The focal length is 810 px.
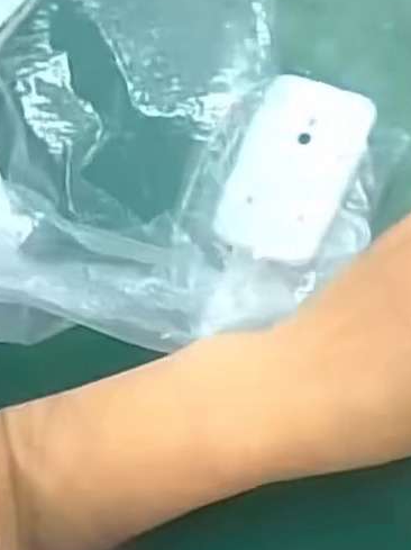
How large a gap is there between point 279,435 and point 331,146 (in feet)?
0.393

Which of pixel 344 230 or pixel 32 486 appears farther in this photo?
pixel 344 230

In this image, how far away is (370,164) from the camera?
0.310 meters

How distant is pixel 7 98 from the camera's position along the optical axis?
31.6cm

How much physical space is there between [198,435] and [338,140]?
0.127 meters

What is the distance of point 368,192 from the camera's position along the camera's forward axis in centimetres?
30.9

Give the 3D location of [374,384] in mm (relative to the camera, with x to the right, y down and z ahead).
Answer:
(50, 33, 240)

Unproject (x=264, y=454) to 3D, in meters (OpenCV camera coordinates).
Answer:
(0.018, 0.056, 0.250)

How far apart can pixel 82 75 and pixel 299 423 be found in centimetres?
15.0

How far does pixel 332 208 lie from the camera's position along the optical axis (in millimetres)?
309

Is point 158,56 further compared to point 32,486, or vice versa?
point 158,56

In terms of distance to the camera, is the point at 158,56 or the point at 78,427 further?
the point at 158,56

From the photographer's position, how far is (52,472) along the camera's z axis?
0.269 metres

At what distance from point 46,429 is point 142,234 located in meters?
0.076

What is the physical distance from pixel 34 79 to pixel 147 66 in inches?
1.71

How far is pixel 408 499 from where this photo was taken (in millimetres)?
299

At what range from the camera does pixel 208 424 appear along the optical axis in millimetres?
256

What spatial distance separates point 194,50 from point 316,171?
0.062 m

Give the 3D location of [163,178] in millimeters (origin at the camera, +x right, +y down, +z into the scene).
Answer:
(-15, -34, 299)

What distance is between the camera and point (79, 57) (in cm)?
30.8

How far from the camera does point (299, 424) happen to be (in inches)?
9.72
